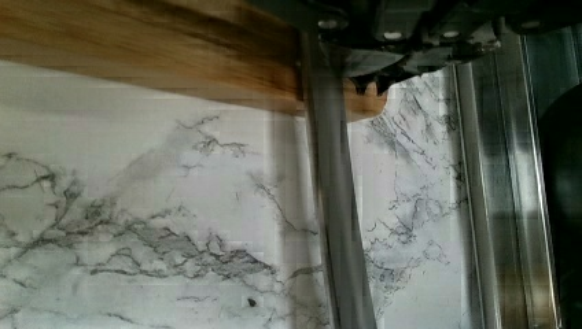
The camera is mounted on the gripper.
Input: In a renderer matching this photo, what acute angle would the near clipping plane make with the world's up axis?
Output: 47°.
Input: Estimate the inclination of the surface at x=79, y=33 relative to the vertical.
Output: 89°.
